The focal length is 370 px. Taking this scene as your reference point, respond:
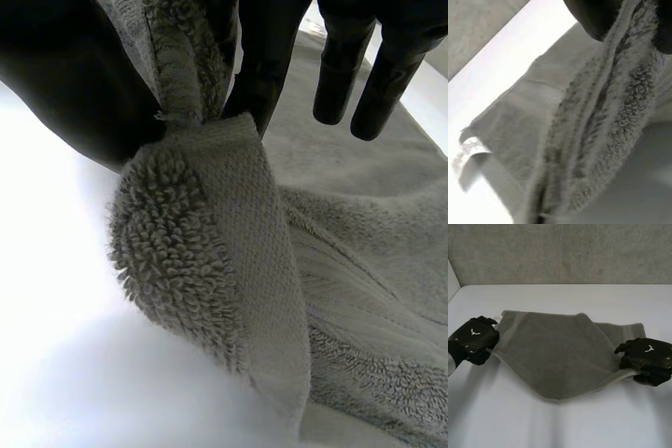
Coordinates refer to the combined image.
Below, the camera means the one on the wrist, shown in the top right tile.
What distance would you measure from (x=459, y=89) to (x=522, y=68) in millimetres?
156

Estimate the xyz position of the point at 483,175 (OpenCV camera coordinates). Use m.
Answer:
(-0.072, 0.060, 0.368)

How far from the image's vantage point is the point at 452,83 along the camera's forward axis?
661 millimetres

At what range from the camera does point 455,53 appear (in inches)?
26.73

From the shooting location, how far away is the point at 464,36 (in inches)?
26.79

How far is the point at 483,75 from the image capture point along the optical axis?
1.909 feet

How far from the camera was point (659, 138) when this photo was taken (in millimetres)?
244

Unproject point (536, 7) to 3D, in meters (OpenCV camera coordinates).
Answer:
(-0.041, -0.188, 0.662)

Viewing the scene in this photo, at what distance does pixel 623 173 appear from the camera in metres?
0.244

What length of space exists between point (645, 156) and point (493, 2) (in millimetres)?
540

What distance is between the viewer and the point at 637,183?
0.762 feet

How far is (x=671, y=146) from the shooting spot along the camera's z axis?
232 millimetres

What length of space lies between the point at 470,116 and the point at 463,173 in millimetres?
118

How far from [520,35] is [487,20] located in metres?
0.116
